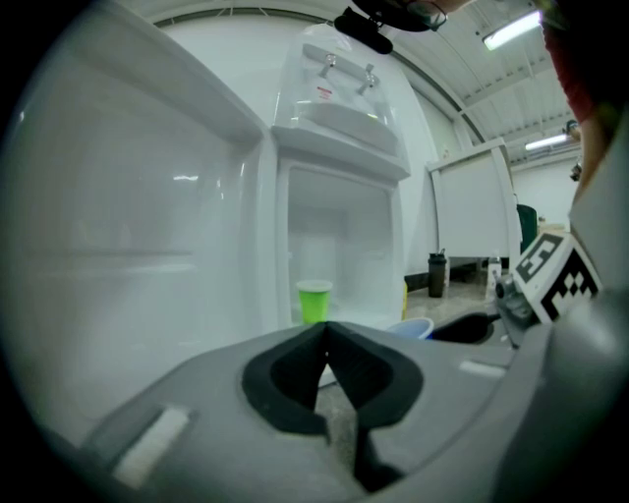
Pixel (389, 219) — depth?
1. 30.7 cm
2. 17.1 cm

1

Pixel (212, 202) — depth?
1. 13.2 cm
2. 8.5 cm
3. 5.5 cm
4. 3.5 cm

1

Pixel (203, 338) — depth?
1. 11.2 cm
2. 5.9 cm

1

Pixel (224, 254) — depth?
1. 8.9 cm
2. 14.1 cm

2

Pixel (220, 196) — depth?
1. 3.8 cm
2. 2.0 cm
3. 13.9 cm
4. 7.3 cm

3

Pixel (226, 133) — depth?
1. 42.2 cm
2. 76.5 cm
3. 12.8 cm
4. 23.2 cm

3

